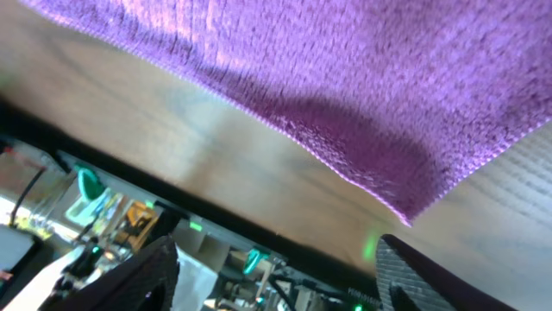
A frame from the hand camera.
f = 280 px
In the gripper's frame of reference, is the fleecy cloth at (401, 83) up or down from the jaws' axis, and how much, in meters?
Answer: up 0.051 meters
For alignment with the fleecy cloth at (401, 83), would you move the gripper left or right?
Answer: right
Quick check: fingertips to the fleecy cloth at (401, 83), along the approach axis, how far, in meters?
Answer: 0.039 meters
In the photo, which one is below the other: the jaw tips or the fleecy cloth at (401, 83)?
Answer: the jaw tips
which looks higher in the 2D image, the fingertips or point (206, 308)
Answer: the fingertips
